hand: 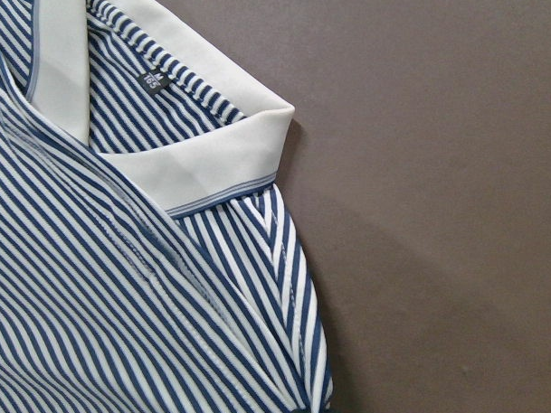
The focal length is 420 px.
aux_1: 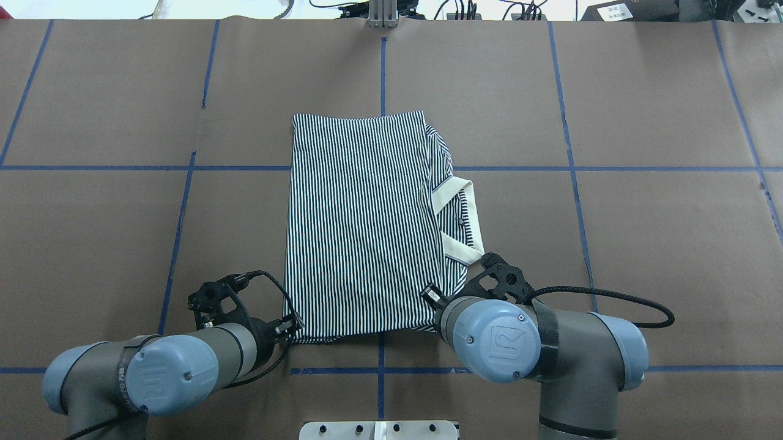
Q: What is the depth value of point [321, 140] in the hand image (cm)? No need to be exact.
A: 22 cm.
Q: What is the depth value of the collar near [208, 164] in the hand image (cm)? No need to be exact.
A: 21 cm.
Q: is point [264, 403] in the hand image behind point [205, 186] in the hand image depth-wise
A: No.
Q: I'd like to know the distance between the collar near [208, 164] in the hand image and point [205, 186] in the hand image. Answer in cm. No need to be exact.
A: 1 cm.
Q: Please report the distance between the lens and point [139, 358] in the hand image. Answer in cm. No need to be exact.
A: 20 cm.
